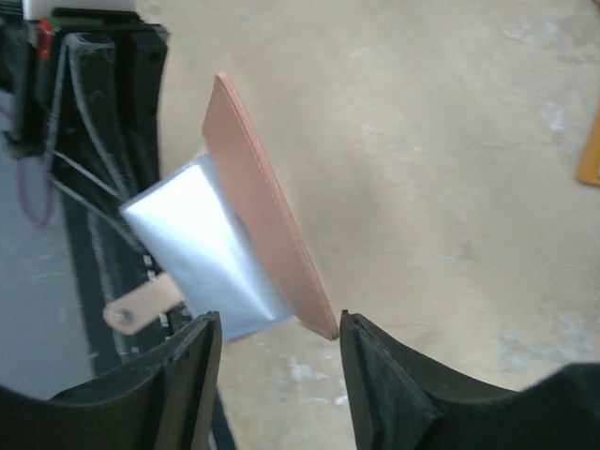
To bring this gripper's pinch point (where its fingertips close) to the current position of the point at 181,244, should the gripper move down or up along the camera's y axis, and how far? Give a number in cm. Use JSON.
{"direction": "up", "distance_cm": 2.8}

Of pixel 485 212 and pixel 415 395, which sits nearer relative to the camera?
pixel 415 395

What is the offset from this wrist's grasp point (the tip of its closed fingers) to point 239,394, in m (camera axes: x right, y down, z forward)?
(-0.049, 0.119, 0.228)

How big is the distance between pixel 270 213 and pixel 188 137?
13.18 inches

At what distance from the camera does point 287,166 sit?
0.40 metres

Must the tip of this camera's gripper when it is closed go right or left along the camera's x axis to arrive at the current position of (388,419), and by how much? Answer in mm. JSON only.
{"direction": "right", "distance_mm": 26}

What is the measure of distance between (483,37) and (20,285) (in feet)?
1.98

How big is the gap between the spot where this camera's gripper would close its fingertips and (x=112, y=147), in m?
0.15

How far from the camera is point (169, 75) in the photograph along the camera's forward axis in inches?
19.18

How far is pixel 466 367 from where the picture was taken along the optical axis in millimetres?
301

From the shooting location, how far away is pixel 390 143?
356 mm

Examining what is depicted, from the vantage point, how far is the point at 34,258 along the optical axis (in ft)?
1.71

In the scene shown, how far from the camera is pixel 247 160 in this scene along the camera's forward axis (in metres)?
0.16

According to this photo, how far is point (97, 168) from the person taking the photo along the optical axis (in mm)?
238

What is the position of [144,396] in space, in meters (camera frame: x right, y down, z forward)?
(-0.028, 0.030, 0.070)

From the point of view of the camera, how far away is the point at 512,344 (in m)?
0.29

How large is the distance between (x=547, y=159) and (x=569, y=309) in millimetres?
109

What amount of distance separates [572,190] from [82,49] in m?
0.32

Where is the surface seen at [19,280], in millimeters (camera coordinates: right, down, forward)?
(-376, 74, 525)

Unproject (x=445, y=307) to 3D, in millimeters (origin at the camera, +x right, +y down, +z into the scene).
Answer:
(111, 63, 314)

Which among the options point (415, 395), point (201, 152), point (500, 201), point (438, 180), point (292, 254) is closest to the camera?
point (415, 395)

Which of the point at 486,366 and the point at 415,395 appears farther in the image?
the point at 486,366

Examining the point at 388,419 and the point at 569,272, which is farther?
the point at 569,272

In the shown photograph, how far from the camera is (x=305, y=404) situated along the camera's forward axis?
0.35 meters

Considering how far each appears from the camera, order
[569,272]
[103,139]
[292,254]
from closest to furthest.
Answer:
1. [292,254]
2. [103,139]
3. [569,272]

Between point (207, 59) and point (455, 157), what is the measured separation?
11.81 inches

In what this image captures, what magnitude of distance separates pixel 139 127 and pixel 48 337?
38.2 centimetres
